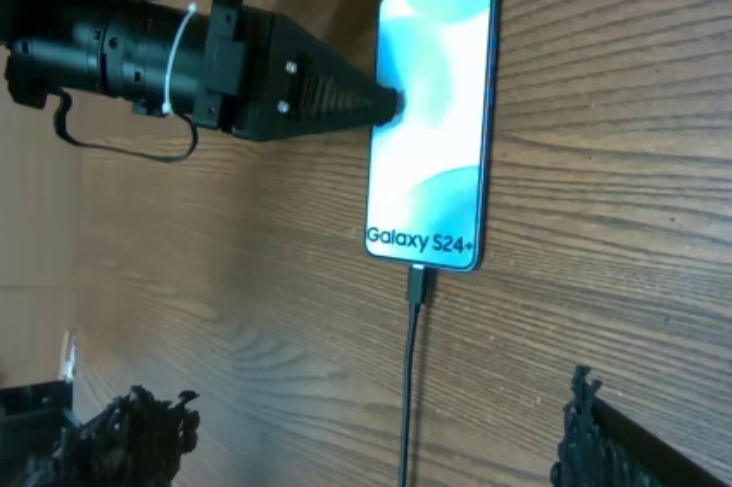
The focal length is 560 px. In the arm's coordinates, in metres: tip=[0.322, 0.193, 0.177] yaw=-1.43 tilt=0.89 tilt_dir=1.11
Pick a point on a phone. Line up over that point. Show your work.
Phone: pixel (439, 19)
Where the gripper would land: (705, 314)
Offset right in the picture ≈ -0.132 m
Offset up in the picture ≈ 0.154 m
Picture right, in the arm's axes = (cos(yaw), sin(yaw)) = (cos(-1.43), sin(-1.43)) = (0.140, -0.990)
Picture up, in the arm's axes = (-sin(yaw), cos(yaw)) = (0.990, 0.140)
Move = offset right × picture right + offset up × picture up = -0.132 × (0.140, -0.990) + 0.154 × (0.990, 0.140) = (0.134, 0.152) m
Target = tip + move = (0.322, 0.193) + (0.134, 0.152) = (0.456, 0.345) m
Length of the move = √(0.134² + 0.152²) = 0.203 m
Lined up to begin with (within 0.02 m)? 0.203 ≥ 0.02, so no
